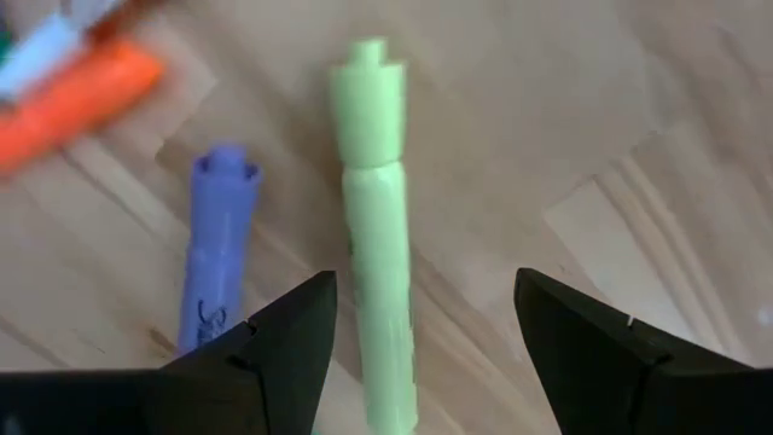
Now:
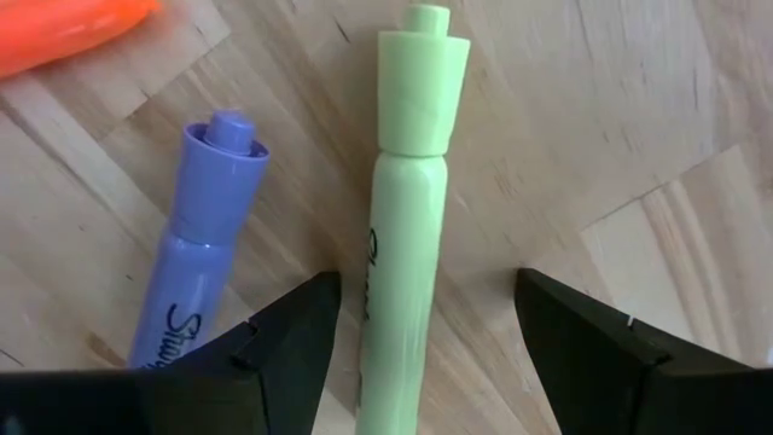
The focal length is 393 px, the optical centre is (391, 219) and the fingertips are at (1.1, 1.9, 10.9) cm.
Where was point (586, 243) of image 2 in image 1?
[550, 224]
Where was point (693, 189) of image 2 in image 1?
[646, 164]
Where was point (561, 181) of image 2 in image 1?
[513, 170]
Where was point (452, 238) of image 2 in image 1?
[423, 227]
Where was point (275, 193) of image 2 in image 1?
[274, 203]
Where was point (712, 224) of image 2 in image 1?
[671, 194]
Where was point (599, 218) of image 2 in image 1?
[558, 199]
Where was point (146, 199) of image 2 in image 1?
[176, 219]
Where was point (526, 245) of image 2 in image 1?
[494, 230]
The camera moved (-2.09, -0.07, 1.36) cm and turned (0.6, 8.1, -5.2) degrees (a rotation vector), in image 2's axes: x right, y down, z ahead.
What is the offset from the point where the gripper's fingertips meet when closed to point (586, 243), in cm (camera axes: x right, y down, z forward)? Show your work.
In image 1: (550, 224)
Lens distortion: small
With the camera's turn undone = (550, 224) rotated by (-0.6, -8.1, 5.2) degrees = (487, 239)
Shift in x = 487 - 586 = -99 px
Pixels from centre = 487 - 391 = 96 px
Depth = (focal length * move right - pixels from centre * move ahead) / shift = (393 * (-2.09) - 96 * 1.36) / (-99) = (-821.37 - 130.56) / (-99) = -951.93 / (-99) = 9.6 cm
Right of the camera = (x - centre x) * depth / focal length = (586 - 391) * 9.6 / 393 = 4.8 cm
Down from the camera = (y - centre y) * depth / focal length = (243 - 219) * 9.6 / 393 = 0.6 cm
Offset = (right, down, depth) - fingertips = (4.8, 0.6, 9.6) - (1.1, 1.9, 10.9) = (3.7, -1.3, -1.3) cm
Would the fingertips close on that exact spot? maybe
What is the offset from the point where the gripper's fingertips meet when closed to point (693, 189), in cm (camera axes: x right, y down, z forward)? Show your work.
In image 1: (646, 164)
Lens distortion: small
With the camera's turn undone = (646, 164) rotated by (-0.6, -8.1, 5.2) degrees = (576, 191)
Shift in x = 576 - 693 = -117 px
Pixels from centre = 576 - 391 = 185 px
Depth = (focal length * move right - pixels from centre * move ahead) / shift = (393 * (-2.09) - 185 * 1.36) / (-117) = (-821.37 - 251.6) / (-117) = -1072.97 / (-117) = 9.2 cm
Right of the camera = (x - centre x) * depth / focal length = (693 - 391) * 9.2 / 393 = 7.1 cm
Down from the camera = (y - centre y) * depth / focal length = (189 - 219) * 9.2 / 393 = -0.7 cm
Offset = (right, down, depth) - fingertips = (7.1, -0.7, 9.2) - (1.1, 1.9, 10.9) = (6.0, -2.6, -1.7) cm
Would the fingertips close on that exact spot? no
